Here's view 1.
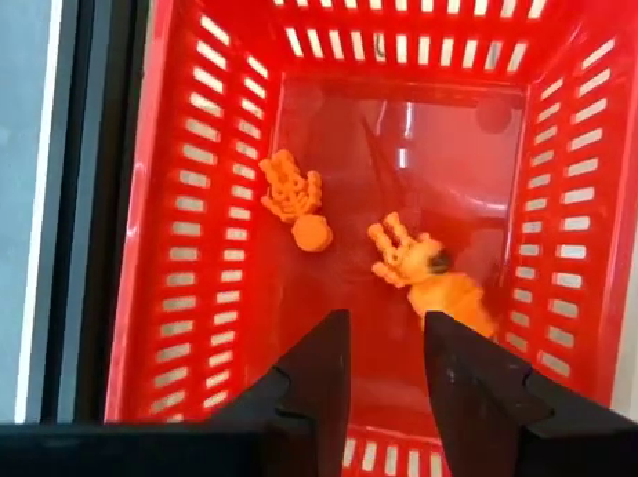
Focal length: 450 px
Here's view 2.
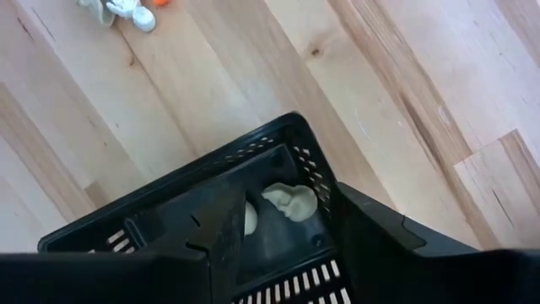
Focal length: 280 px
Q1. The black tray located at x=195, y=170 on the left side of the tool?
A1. Yep

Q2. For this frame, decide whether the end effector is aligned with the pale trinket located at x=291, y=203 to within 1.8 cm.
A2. Nope

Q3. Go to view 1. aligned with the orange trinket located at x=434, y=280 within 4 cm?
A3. Yep

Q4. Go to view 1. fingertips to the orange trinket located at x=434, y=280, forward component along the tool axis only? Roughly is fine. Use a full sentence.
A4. The along-axis distance from the fingertips to the orange trinket located at x=434, y=280 works out to 3 cm.

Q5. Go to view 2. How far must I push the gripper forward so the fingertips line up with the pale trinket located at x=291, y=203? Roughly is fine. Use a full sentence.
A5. The approach depth from the fingertips to the pale trinket located at x=291, y=203 is about 5 cm.

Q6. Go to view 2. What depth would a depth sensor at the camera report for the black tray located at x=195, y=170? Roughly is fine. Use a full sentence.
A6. Measured from the camera, the black tray located at x=195, y=170 is 13 cm away.

